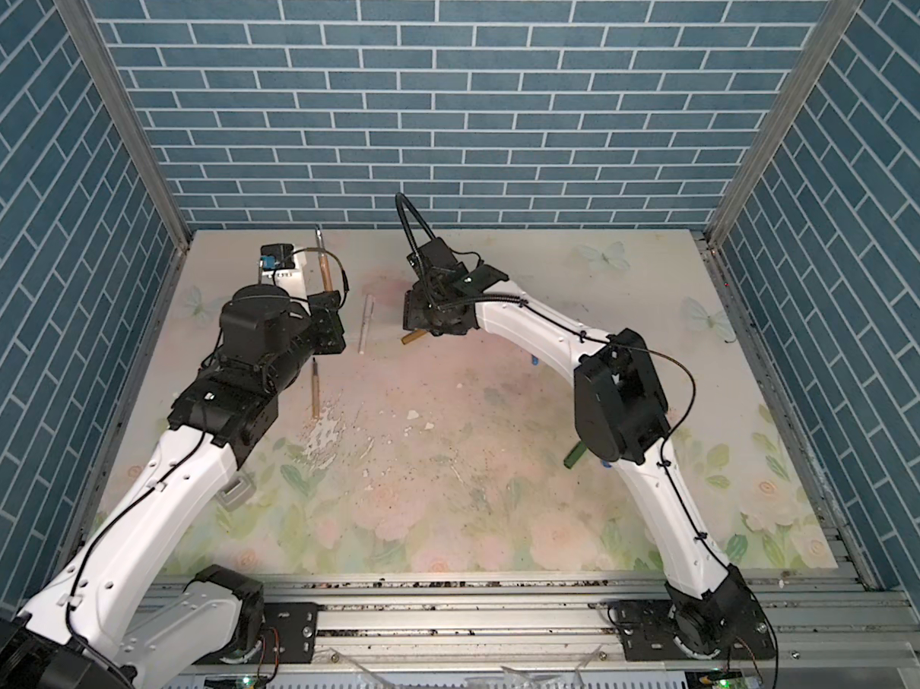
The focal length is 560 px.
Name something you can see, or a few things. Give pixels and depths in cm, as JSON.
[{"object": "green pen cap", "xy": [572, 456], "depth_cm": 91.1}]
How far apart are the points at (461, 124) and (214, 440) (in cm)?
75.0
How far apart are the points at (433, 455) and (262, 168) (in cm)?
65.9
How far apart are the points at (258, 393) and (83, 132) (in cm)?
64.3
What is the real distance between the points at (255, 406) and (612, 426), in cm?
37.2
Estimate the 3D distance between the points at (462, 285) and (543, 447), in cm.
34.8
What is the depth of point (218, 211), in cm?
122.7
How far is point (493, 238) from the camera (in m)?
1.242
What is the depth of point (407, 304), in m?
0.936
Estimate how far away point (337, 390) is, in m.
0.991
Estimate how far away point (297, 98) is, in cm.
101.4
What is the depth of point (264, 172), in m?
1.147
